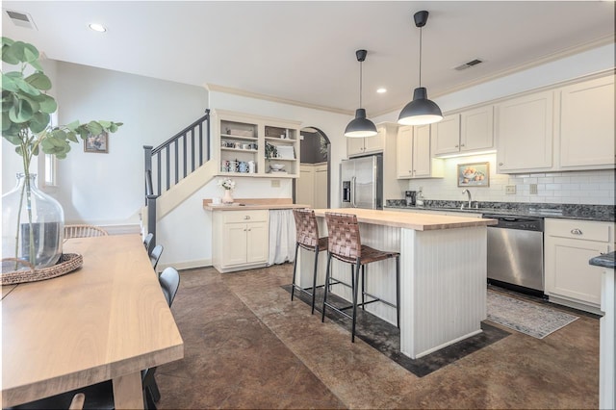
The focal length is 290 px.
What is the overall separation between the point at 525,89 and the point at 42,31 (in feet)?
17.8

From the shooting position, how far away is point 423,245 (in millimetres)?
2002

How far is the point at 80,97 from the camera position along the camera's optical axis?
174 inches

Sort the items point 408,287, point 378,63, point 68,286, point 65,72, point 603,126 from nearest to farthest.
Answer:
point 68,286, point 408,287, point 603,126, point 378,63, point 65,72

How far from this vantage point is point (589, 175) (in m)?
3.17

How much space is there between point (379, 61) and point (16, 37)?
13.0 feet

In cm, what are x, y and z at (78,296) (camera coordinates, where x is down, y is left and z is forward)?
(33, 83, 104)

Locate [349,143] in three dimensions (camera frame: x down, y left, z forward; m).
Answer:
(-1.22, -0.84, 5.78)

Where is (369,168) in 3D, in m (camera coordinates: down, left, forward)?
(-0.63, -1.07, 5.06)

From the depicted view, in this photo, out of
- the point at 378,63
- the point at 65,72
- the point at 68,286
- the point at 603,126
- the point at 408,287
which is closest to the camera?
the point at 68,286

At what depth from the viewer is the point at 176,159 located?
4504 mm

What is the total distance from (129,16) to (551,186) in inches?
192

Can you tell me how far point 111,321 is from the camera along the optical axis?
0.84 m

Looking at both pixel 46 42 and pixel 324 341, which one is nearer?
pixel 324 341

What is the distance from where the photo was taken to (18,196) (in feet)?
4.01

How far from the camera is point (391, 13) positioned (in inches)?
103

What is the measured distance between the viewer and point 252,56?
345cm

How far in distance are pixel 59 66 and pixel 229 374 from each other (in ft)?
16.7

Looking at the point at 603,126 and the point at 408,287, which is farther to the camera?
the point at 603,126

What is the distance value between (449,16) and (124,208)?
16.8ft

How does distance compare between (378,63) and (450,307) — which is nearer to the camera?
(450,307)

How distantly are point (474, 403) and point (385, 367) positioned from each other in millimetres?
526

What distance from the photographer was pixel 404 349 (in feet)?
6.79
